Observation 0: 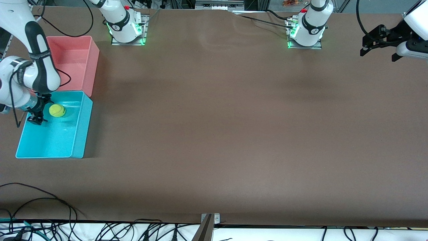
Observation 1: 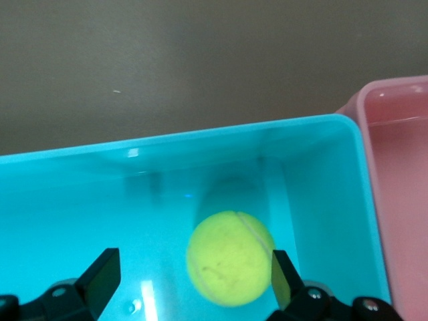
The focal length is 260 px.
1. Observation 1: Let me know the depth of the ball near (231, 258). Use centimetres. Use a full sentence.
In camera coordinates, the ball near (231, 258) has a depth of 16.6 centimeters.
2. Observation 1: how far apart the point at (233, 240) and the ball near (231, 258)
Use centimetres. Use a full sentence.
From the point at (233, 240) to the ball near (231, 258) it is 1.1 centimeters.
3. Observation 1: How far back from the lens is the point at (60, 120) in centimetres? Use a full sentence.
Measured from the camera, the point at (60, 120) is 22.2 centimeters away.
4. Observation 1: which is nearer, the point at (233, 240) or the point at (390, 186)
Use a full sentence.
In the depth comparison of the point at (233, 240) and the point at (390, 186), the closer one is the point at (233, 240).
